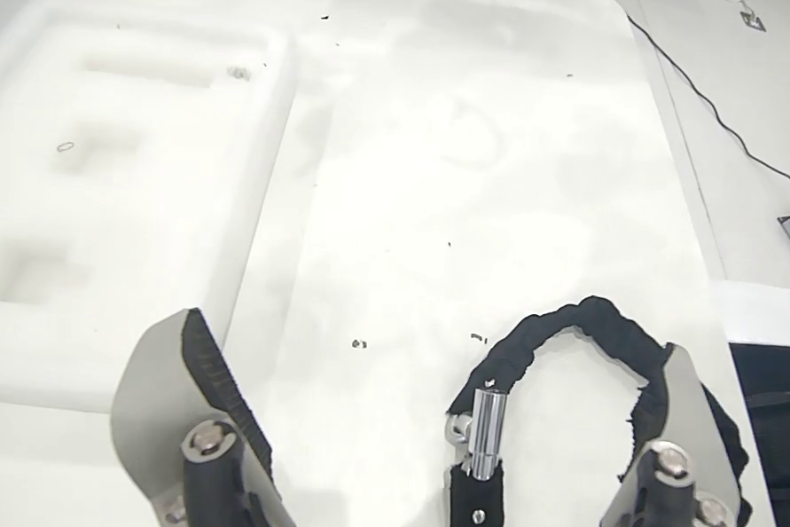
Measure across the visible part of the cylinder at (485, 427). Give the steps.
Actual size ≈ 5.1 cm
Edges: (480, 480), (490, 386)
Apparent size = √((490 − 480)² + (480 − 386)²) = 95 px
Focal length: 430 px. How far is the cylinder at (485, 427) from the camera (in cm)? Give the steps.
Distance = focal length × actual size / apparent size = 430 × 5.1 / 95 = 23.1 cm
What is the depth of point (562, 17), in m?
0.490
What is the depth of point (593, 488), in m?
0.264
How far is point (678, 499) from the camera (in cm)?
7.9
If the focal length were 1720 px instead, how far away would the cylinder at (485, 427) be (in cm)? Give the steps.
Distance = focal length × actual size / apparent size = 1720 × 5.1 / 95 = 92.3 cm
